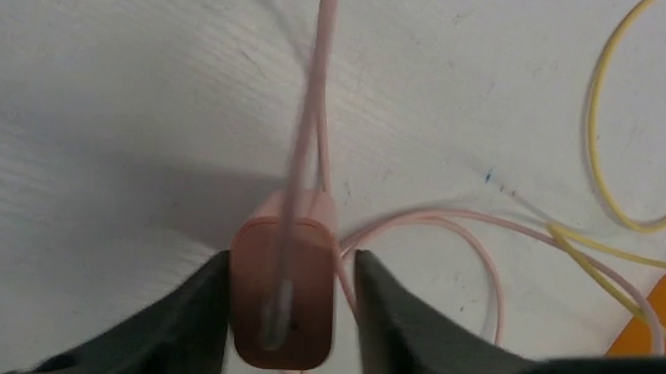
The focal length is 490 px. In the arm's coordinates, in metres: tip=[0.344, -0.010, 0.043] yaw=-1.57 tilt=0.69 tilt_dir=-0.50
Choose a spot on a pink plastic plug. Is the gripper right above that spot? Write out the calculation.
Pink plastic plug: at (283, 287)
Spot straight below the gripper: (295, 257)
Error right in the image ~ -0.011 m
Error up in the image ~ 0.003 m
Image right, in the arm's axes = (cos(yaw), sin(yaw)) = (cos(-1.57), sin(-1.57)) = (0.001, -1.000)
Image up, in the arm's axes = (-sin(yaw), cos(yaw)) = (1.000, 0.001)
Move = error right * image right + error up * image up = -0.011 * (0.001, -1.000) + 0.003 * (1.000, 0.001) = (0.003, 0.011) m
Goal = tip + move = (0.344, -0.010) + (0.003, 0.011) = (0.347, 0.001) m
Distance to move = sqrt(0.003**2 + 0.011**2) = 0.011 m
Lined up (within 0.02 m)? 0.011 < 0.02, so yes
